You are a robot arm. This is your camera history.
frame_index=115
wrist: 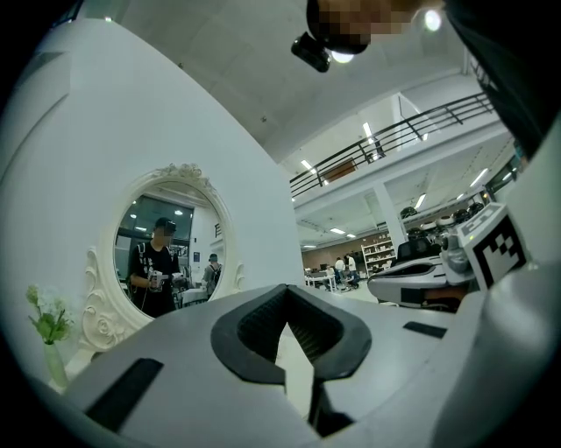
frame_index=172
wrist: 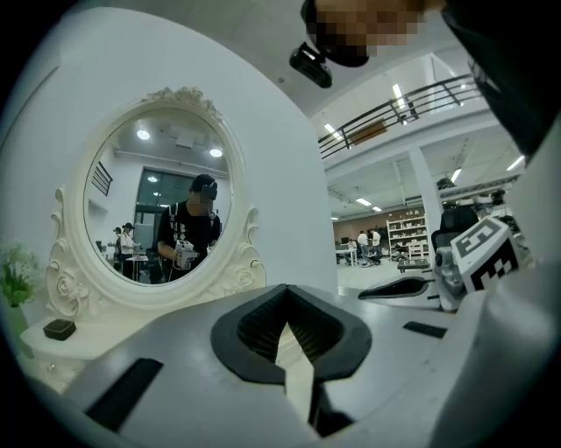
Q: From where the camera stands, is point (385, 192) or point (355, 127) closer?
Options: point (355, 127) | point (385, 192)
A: point (355, 127)
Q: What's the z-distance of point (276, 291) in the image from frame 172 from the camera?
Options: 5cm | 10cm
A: 10cm
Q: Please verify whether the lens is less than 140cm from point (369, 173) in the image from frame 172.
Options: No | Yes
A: No
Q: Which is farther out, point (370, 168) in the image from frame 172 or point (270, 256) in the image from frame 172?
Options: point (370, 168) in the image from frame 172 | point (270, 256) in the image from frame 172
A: point (370, 168) in the image from frame 172
